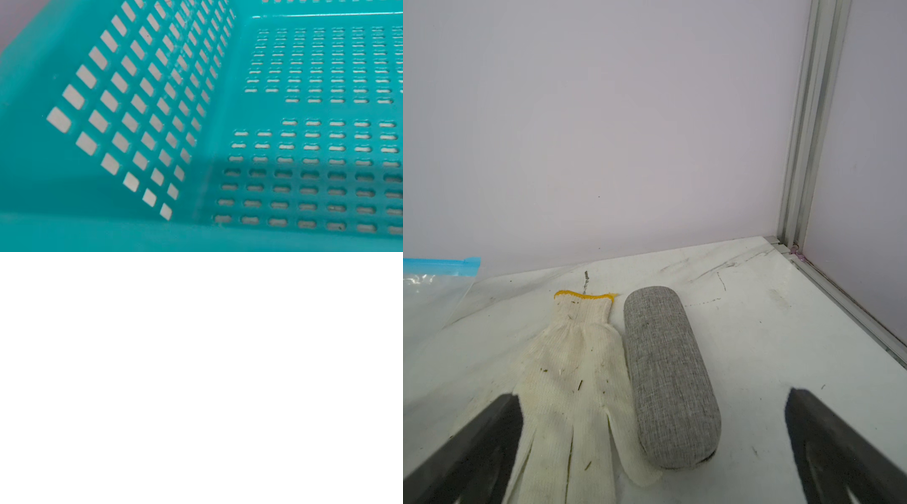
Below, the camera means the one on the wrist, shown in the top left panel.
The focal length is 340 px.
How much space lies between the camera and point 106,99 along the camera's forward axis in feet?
0.531

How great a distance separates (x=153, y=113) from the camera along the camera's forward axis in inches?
7.23

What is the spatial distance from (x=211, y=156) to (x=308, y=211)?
66 mm

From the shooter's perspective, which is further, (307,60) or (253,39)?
(253,39)

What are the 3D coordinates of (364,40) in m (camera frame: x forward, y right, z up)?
(0.238, 0.123, 0.061)

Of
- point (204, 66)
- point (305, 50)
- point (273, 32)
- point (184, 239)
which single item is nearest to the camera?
point (184, 239)

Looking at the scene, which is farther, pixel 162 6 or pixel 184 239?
pixel 162 6

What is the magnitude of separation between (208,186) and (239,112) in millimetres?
54

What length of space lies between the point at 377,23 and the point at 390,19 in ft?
0.035

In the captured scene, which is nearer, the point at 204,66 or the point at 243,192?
the point at 243,192

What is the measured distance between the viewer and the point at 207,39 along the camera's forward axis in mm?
236

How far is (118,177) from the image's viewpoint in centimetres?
15.9

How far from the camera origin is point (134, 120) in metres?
0.172

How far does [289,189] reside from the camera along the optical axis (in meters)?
0.186

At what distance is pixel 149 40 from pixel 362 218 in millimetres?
140

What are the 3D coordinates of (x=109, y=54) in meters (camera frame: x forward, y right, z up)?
(0.165, -0.038, 0.030)

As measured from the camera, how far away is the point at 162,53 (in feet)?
0.640

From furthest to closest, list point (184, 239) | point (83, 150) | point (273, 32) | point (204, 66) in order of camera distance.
point (273, 32), point (204, 66), point (83, 150), point (184, 239)

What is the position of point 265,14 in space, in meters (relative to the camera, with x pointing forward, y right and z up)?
(0.280, 0.055, 0.087)

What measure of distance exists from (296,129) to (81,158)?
0.121 metres

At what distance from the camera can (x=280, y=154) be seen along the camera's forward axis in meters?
0.201

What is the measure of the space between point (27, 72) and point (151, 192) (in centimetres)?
7.2

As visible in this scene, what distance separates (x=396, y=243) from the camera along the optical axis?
0.058m
